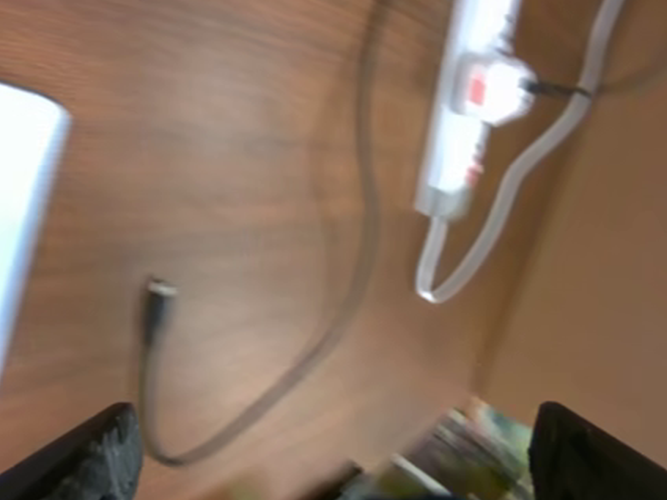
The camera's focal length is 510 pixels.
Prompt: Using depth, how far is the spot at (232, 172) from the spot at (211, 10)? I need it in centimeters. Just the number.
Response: 8.7

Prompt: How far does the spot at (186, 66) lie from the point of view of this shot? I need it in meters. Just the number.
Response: 0.249

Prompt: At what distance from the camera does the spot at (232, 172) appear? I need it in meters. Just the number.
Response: 0.298

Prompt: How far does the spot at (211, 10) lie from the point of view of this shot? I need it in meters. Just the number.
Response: 0.247

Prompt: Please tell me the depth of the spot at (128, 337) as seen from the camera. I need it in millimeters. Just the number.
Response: 290

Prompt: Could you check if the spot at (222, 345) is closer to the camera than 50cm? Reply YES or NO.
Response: YES

